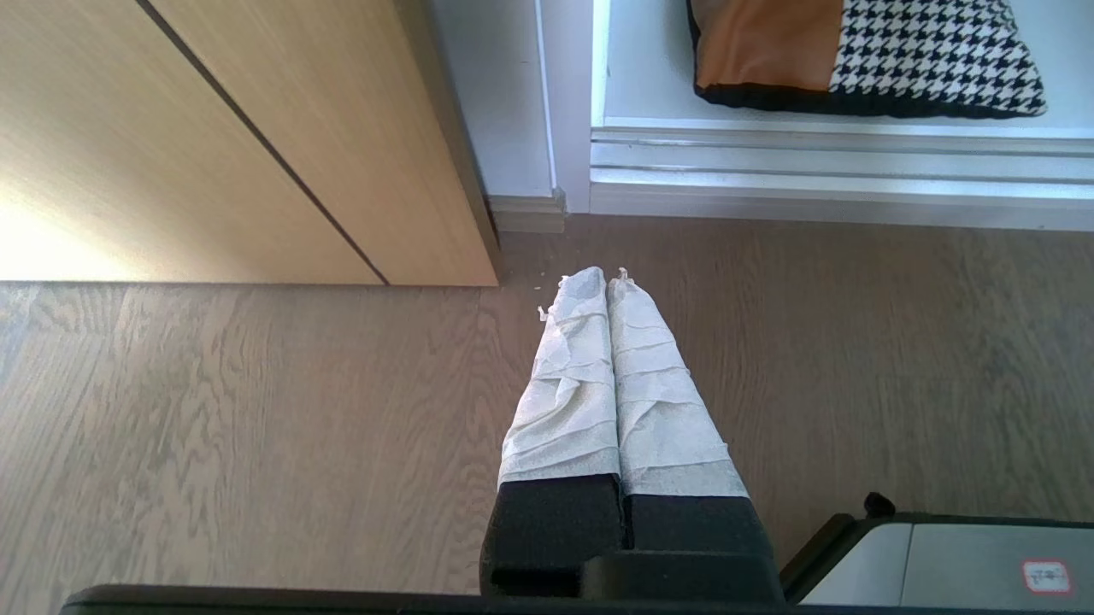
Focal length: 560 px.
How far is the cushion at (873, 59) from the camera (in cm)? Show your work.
Actual size: about 40.0 cm
Edges: (694, 59), (1033, 59)
Size in the image = 1033 - 694 = 339 px
Distance from the camera = focal length * actual size / size in the image = 560 * 40.0 / 339 = 66.1 cm
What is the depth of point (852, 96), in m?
0.70
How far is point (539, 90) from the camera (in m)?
0.56
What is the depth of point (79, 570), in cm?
68.2
